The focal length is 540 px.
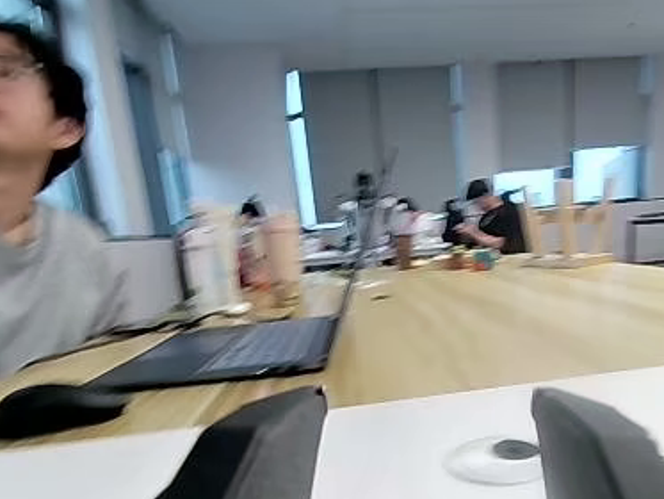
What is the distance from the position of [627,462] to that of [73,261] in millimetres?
929

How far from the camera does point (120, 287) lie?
942 millimetres

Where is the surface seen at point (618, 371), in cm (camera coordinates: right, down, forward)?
(21.5, 8.9, 37.2)

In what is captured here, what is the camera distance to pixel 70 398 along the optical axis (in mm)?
427

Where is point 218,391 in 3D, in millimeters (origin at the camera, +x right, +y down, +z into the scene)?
(-100, 125, 478)

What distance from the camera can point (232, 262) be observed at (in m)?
0.983

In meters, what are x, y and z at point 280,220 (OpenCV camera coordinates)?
(-0.092, -0.050, 1.037)

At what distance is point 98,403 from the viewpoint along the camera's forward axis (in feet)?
1.411

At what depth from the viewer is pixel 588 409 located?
0.243 feet

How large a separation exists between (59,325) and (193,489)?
0.858 m

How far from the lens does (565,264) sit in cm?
113.3

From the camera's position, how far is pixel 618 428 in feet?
0.220

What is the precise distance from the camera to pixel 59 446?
37.1 centimetres

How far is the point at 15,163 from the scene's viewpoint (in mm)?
829
